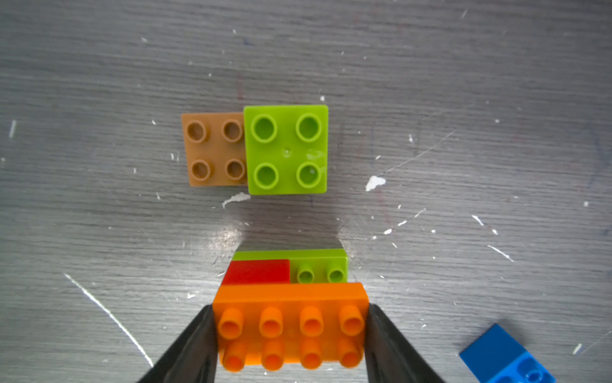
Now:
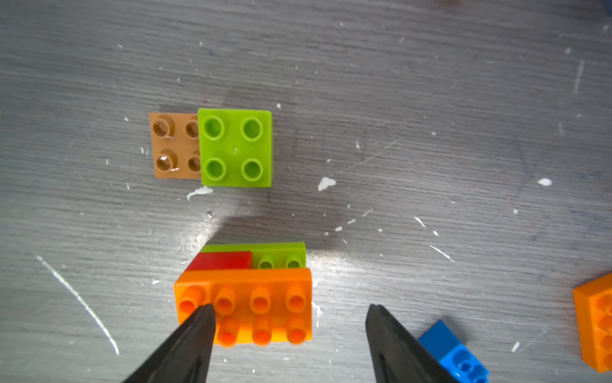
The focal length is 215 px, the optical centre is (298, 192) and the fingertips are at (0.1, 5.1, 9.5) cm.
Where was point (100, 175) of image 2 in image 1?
[127, 186]
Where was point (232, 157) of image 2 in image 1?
[285, 161]
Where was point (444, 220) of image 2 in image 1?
[505, 216]
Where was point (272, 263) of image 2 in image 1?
[312, 273]
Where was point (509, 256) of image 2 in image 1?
[576, 253]
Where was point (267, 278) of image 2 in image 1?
[317, 295]
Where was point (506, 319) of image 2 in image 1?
[568, 321]
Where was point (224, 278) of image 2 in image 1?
[268, 295]
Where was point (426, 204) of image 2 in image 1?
[486, 200]
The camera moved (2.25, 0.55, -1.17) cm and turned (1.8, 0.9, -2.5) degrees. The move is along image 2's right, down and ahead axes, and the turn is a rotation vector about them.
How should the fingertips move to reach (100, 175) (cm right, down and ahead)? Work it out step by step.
Match in image 1: (127, 186)
Lens distortion: small
With the camera's turn undone = (127, 186) rotated by (-1.8, -0.9, 2.5) degrees = (122, 185)
Disparity in x = 122 - 100 = 22 px
Pixels from centre = 122 - 298 = -176 px
Depth = (focal length * move right - pixels from centre * move ahead) / disparity = (215 * 2.25 - (-176) * (-1.17)) / 22 = (483.75 - 205.92) / 22 = 277.83 / 22 = 12.6 cm
Right of the camera = (x - centre x) * depth / focal length = (100 - 298) * 12.6 / 215 = -11.6 cm
Down from the camera = (y - centre y) * depth / focal length = (175 - 192) * 12.6 / 215 = -1.0 cm
Offset = (right, down, depth) - fingertips = (-11.6, -1.0, 12.6) - (0.1, 5.1, 9.5) = (-11.7, -6.1, 3.1) cm
Would the fingertips close on that exact spot? no
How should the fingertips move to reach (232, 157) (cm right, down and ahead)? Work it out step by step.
Match in image 1: (285, 161)
Lens distortion: small
With the camera's turn undone = (285, 161) rotated by (-1.8, -0.9, 2.5) degrees = (283, 167)
Disparity in x = 283 - 232 = 51 px
Pixels from centre = 283 - 298 = -15 px
Depth = (focal length * move right - pixels from centre * move ahead) / disparity = (215 * 2.25 - (-15) * (-1.17)) / 51 = (483.75 - 17.55) / 51 = 466.2 / 51 = 9.1 cm
Right of the camera = (x - centre x) * depth / focal length = (232 - 298) * 9.1 / 215 = -2.8 cm
Down from the camera = (y - centre y) * depth / focal length = (157 - 192) * 9.1 / 215 = -1.5 cm
Offset = (right, down, depth) - fingertips = (-2.8, -1.5, 9.1) - (0.1, 5.1, 9.5) = (-2.9, -6.6, -0.4) cm
Would the fingertips close on that exact spot? no
